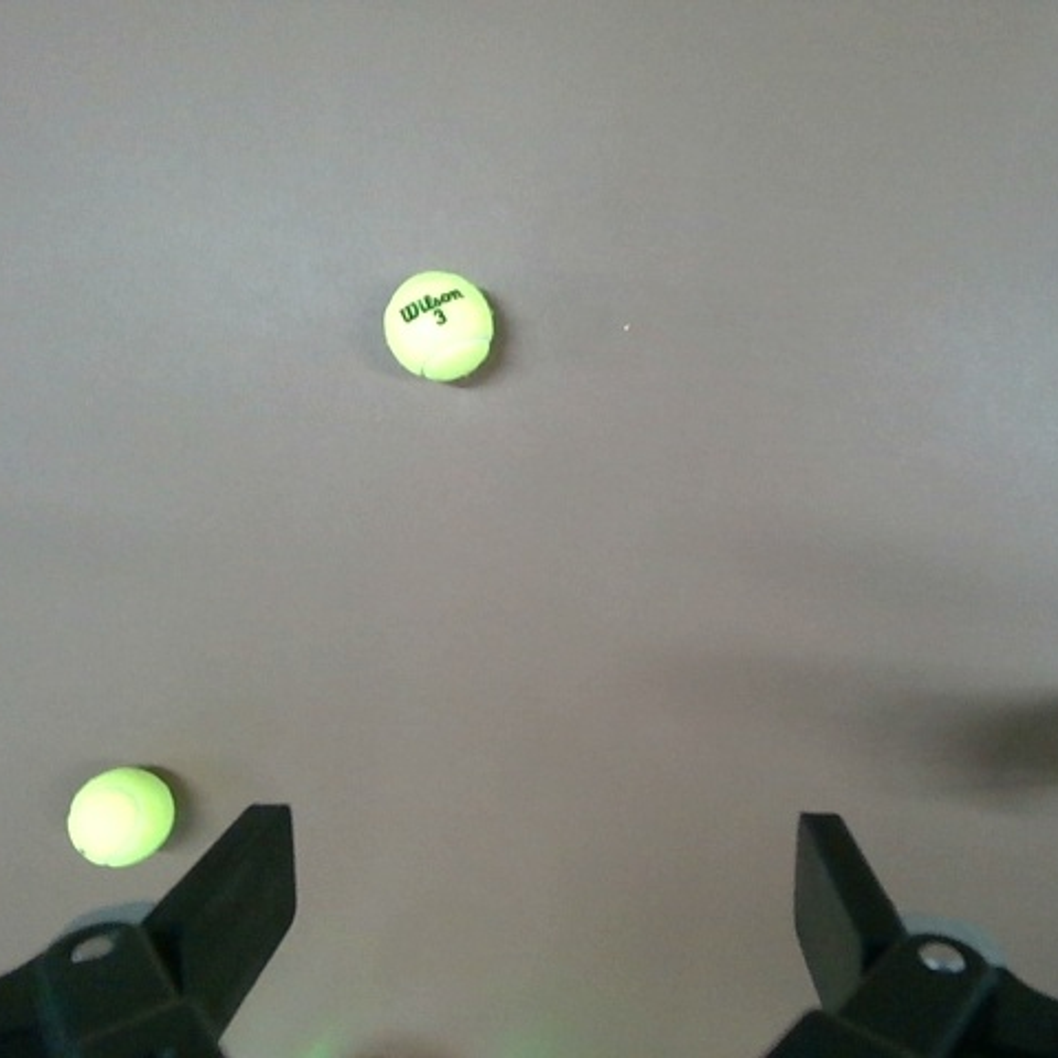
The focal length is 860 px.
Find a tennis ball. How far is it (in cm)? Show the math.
Location: (439, 320)
Edge pixels: (384, 326), (492, 326)
Size in pixels = 492 - 384 = 108 px
Actual size ≈ 6.8 cm
Distance from the camera = focal length * actual size / size in pixels = 860 * 6.8 / 108 = 54.1 cm
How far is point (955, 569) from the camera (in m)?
0.609
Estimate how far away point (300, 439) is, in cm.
60.5
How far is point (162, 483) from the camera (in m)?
0.612
